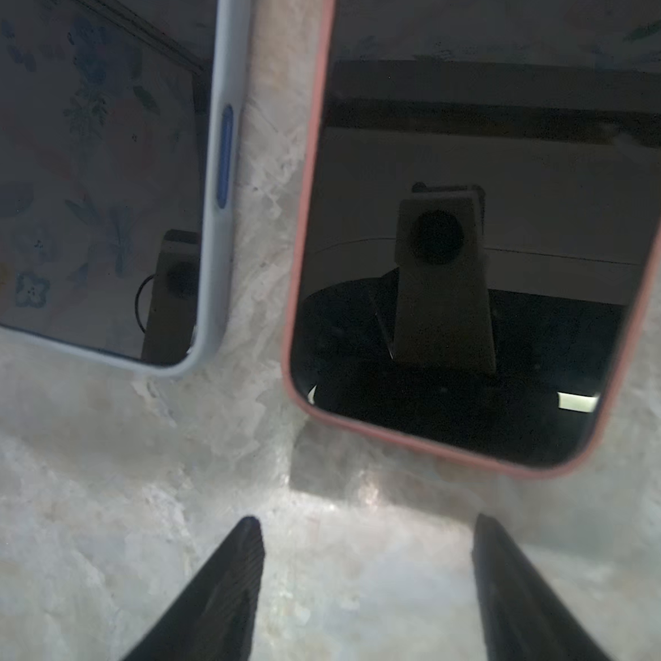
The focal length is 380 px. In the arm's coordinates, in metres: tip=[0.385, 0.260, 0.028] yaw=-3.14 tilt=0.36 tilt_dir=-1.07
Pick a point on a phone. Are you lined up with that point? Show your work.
Phone: at (515, 105)
Where the gripper would land: (370, 509)
Gap right in the image ≈ 0.031 m
Gap up in the image ≈ 0.092 m
Image right, in the arm's axes = (cos(yaw), sin(yaw)) = (cos(-3.14), sin(-3.14)) = (-1.000, -0.002)
Image up, in the arm's axes = (-sin(yaw), cos(yaw)) = (0.002, -1.000)
Move = gap right · image right + gap up · image up = 0.031 · (-1.000, -0.002) + 0.092 · (0.002, -1.000) = (-0.031, -0.092) m
New position = tip + move = (0.385, 0.260) + (-0.031, -0.092) = (0.354, 0.168) m
Distance to move = √((-0.031)² + (-0.092)²) = 0.097 m
Lined up (within 0.02 m)? 0.097 ≥ 0.02, so no
